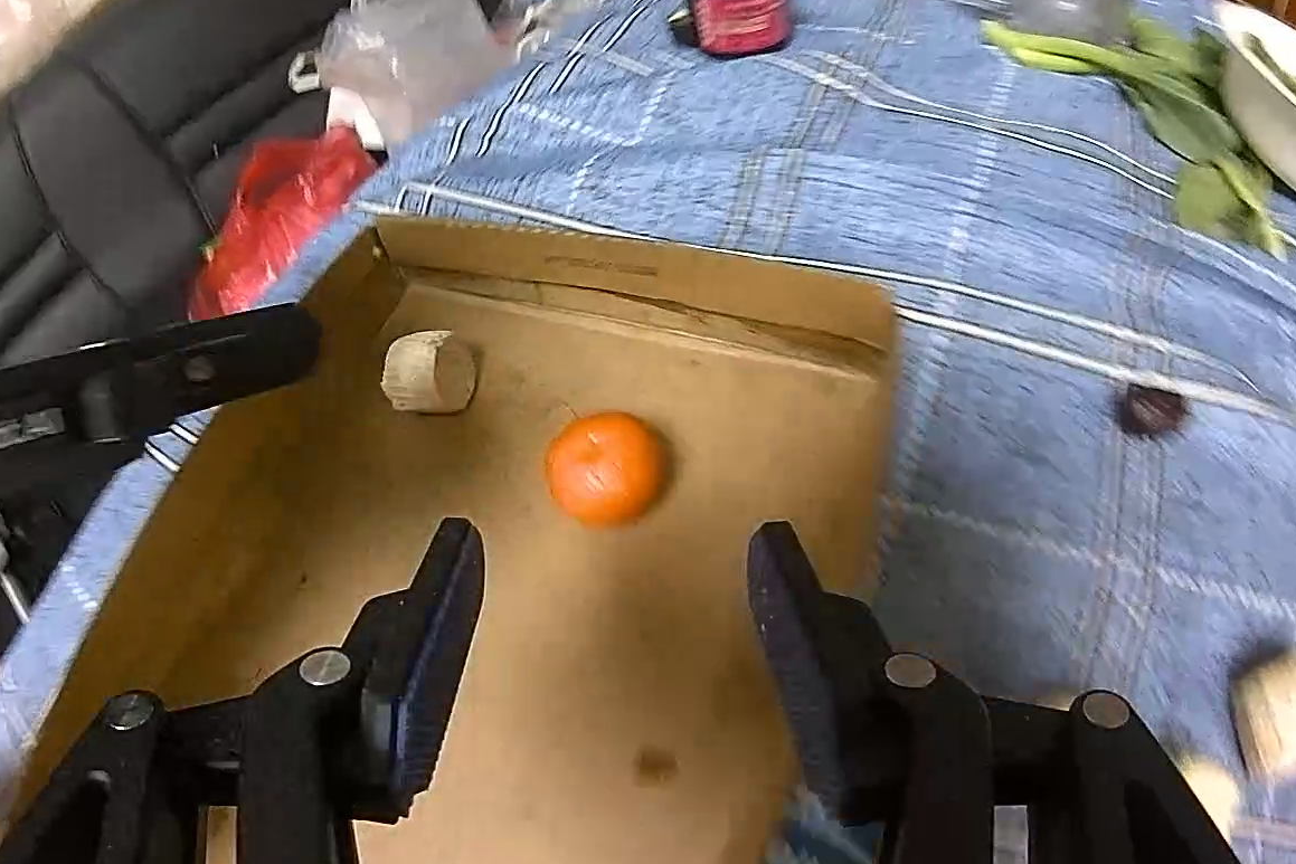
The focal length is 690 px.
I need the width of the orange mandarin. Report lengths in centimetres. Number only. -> 3.6
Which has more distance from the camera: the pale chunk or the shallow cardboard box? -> pale chunk
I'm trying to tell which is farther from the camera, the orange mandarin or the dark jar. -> dark jar
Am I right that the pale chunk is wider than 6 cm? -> No.
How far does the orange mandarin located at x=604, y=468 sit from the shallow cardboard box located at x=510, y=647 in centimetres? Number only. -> 5.9
